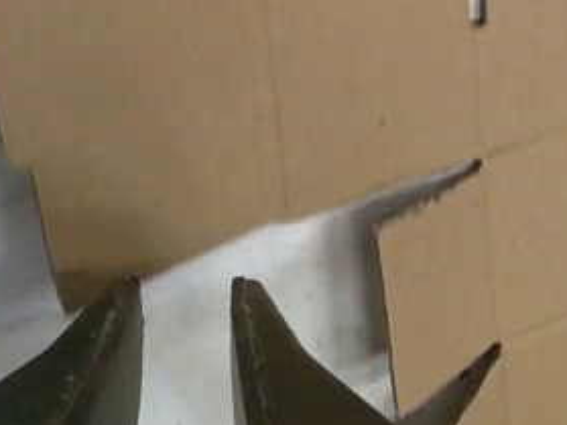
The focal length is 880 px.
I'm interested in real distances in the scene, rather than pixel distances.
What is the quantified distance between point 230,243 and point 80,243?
0.111 feet

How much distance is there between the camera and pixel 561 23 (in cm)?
20.4

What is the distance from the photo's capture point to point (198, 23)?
0.156m

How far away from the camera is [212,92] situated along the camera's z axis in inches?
6.37

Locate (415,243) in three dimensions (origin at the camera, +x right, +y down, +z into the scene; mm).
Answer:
(29, 7, 199)

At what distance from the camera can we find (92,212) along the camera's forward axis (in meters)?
0.156

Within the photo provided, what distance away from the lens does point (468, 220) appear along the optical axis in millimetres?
207

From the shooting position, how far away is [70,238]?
6.10 inches

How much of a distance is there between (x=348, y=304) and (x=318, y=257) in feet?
0.053

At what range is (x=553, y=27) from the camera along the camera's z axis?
203 mm

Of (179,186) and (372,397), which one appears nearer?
(179,186)

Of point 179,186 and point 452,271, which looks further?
point 452,271

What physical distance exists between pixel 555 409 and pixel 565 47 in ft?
0.332

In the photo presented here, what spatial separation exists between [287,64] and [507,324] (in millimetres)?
97

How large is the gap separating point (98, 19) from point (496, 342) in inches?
5.22

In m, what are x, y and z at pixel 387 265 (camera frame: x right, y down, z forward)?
(0.022, 0.011, 0.196)

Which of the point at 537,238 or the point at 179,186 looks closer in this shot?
the point at 179,186

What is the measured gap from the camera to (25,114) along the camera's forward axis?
144 millimetres

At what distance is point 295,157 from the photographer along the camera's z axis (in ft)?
0.578

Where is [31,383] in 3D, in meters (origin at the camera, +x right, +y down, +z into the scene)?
(-0.028, 0.019, 0.096)

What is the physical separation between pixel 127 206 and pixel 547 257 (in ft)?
0.380
